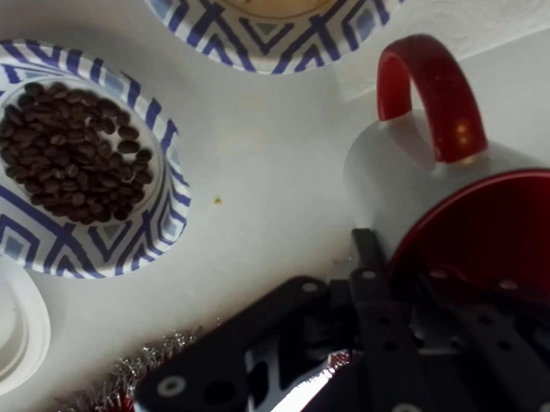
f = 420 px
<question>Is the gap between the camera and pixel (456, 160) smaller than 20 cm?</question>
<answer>yep</answer>
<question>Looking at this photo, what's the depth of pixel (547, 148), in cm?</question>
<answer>28.5 cm</answer>
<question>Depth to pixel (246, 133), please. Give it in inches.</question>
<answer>11.0 in</answer>
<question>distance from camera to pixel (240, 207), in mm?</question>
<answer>308 mm</answer>
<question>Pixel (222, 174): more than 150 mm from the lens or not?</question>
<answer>yep</answer>
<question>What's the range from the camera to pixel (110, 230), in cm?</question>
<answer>30.4 cm</answer>
